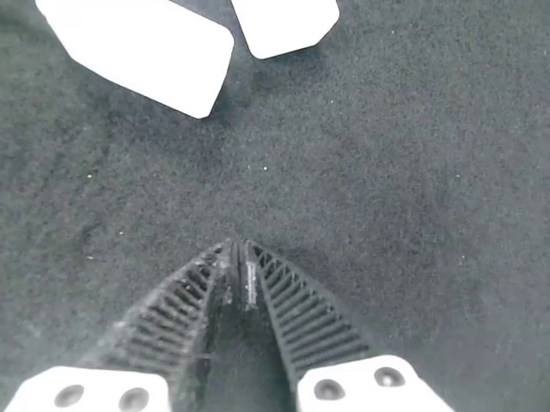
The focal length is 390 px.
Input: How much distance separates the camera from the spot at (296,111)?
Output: Its depth is about 15.1 centimeters.
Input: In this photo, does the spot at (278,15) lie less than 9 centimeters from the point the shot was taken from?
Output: No.
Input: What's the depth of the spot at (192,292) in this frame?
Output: About 10.3 centimeters.
